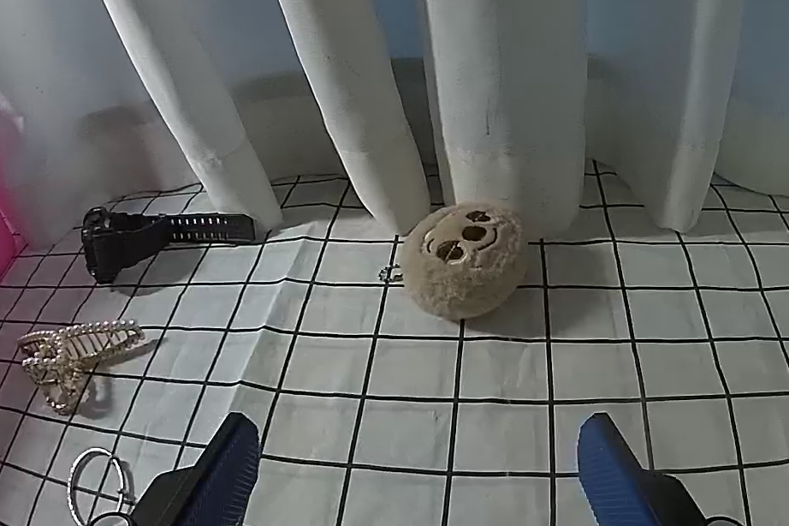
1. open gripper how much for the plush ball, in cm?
6.8
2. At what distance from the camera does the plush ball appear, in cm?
26.9
